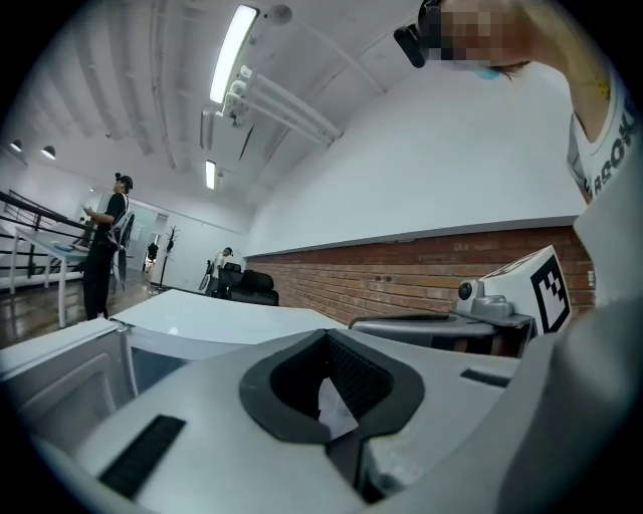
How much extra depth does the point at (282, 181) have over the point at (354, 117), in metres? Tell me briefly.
Roughly 1.49 metres farther from the camera.
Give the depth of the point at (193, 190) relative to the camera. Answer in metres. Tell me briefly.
Roughly 3.43 metres.
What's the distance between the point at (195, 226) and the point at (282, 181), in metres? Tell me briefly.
Best guess: 2.94 metres.
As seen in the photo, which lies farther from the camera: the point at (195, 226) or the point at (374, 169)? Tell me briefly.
Probably the point at (195, 226).
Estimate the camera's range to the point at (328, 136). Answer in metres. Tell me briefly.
1.61 metres from the camera.
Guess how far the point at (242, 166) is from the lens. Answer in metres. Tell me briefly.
The point at (242, 166) sits about 2.78 metres away.
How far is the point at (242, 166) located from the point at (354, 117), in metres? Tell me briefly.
2.51 metres
